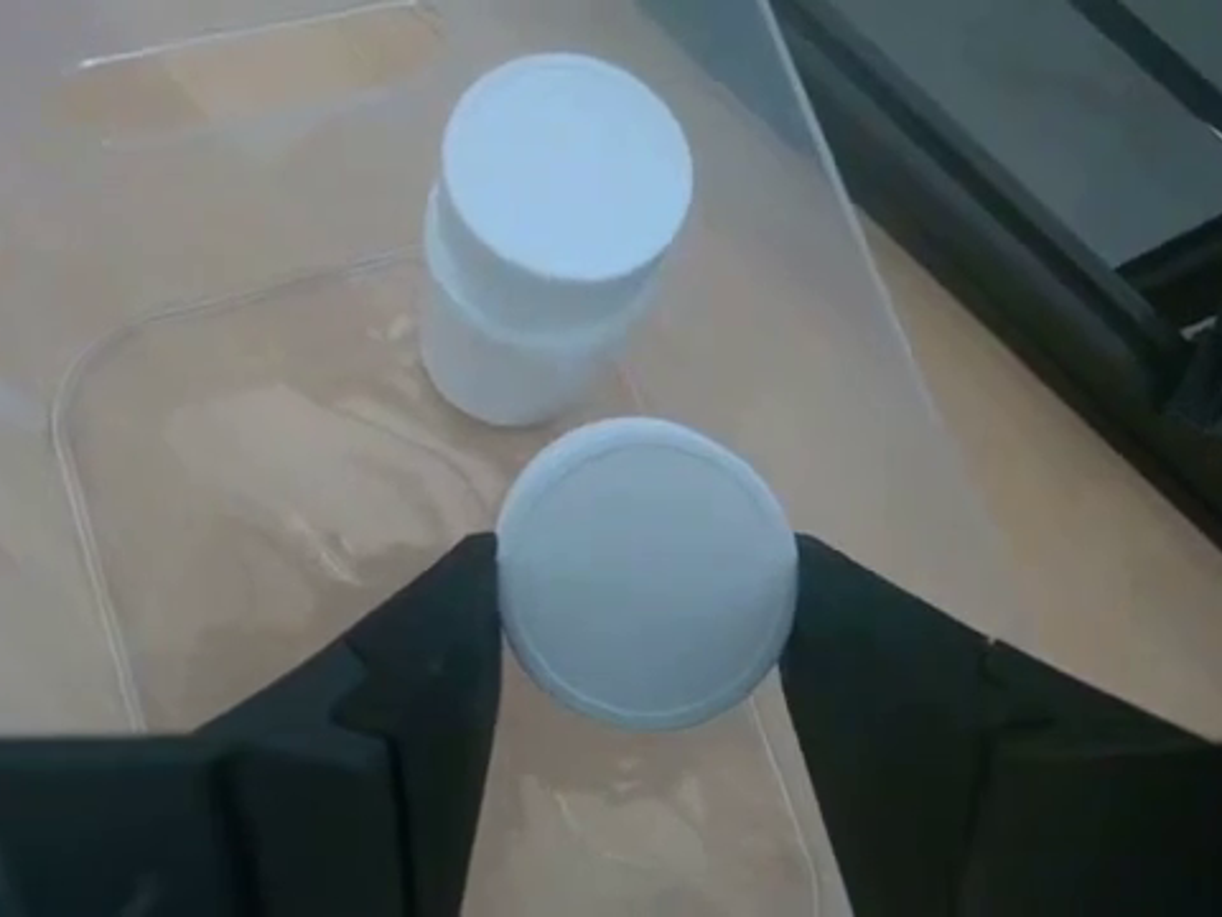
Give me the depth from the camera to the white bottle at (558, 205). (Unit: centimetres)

The camera is 11.0 centimetres from the white bottle at (558, 205).

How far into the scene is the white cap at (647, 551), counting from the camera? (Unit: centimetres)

Roughly 9.9 centimetres.

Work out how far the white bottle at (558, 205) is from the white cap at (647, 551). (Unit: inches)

I get 1.9 inches.

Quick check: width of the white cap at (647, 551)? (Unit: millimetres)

That'd be about 35 millimetres.

